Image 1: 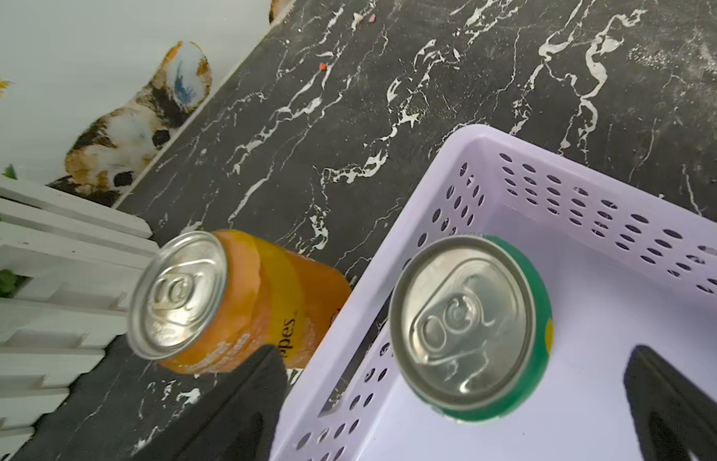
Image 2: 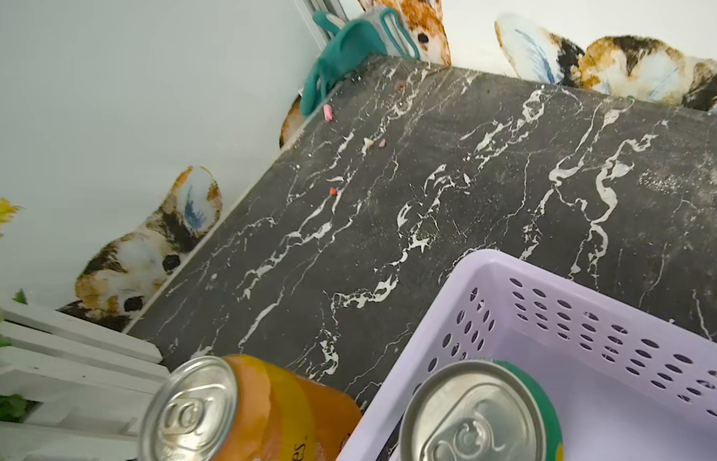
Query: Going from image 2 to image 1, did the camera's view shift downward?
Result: Yes.
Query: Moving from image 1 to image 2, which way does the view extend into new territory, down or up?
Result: Up.
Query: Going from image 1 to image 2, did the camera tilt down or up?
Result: Up.
